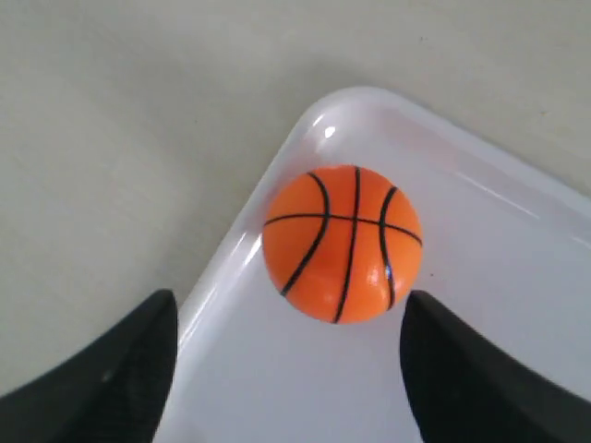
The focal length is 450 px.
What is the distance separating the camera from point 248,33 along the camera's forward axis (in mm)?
217

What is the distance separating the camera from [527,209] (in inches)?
7.33

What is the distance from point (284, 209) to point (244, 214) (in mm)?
50

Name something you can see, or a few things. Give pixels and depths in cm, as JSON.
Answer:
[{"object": "white tray", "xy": [499, 305], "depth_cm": 18.6}, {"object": "orange ball", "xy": [342, 242], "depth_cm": 14.6}]

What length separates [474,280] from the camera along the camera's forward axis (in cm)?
18.9

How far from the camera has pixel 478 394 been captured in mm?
77

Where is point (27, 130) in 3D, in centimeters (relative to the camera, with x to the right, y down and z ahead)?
(-13.7, -3.7, 23.6)

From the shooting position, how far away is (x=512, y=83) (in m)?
0.193

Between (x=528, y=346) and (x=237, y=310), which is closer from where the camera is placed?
(x=528, y=346)

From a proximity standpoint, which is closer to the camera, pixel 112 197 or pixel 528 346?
pixel 528 346

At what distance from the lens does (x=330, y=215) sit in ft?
0.487

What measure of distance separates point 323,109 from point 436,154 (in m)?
0.052

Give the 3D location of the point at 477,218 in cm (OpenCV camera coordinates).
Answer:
(7.6, 0.6, 19.0)

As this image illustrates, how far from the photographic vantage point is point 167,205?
0.218m

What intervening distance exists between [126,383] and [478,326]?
149 mm

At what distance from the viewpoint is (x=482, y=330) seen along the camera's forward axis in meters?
0.187

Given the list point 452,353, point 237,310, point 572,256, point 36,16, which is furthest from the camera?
point 36,16

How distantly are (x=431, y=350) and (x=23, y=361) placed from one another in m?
0.213
